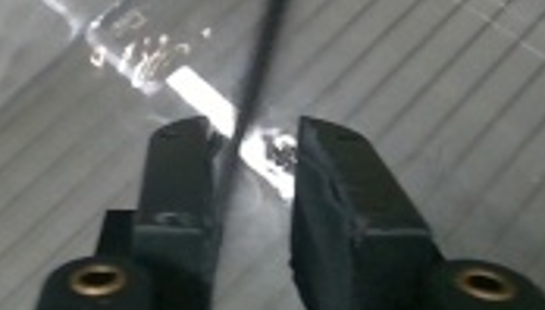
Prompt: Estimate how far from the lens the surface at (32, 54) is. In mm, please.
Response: 197 millimeters from the camera.

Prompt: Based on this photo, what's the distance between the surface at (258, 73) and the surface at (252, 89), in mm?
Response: I'd say 6 millimeters.

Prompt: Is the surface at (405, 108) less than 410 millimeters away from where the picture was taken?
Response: yes

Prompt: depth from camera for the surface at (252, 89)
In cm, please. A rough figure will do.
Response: Close to 21 centimeters.

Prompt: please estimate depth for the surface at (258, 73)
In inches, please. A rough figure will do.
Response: It's roughly 8 inches from the lens.

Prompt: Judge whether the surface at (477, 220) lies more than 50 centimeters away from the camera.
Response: no

